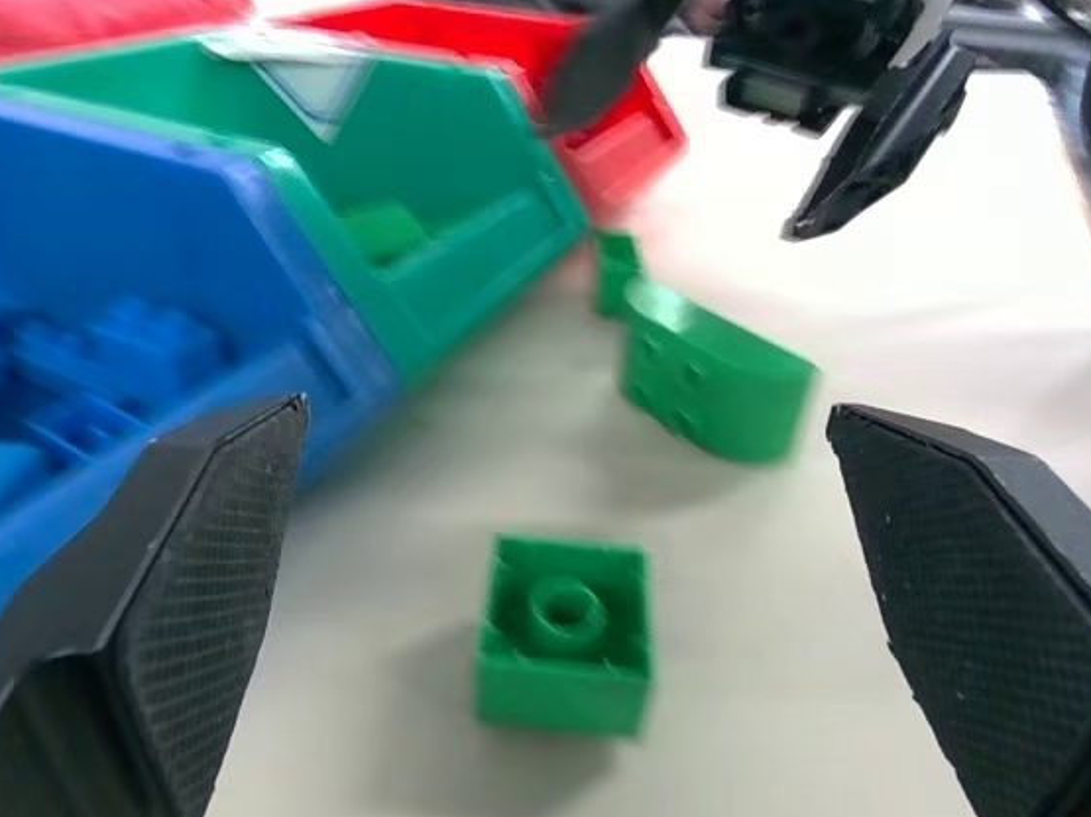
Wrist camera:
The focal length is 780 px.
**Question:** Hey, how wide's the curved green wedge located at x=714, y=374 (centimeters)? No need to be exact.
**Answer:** About 4 centimeters

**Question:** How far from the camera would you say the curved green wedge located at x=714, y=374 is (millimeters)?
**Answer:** About 209 millimeters

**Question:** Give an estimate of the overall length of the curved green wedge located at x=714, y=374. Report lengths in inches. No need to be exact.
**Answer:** About 2 inches

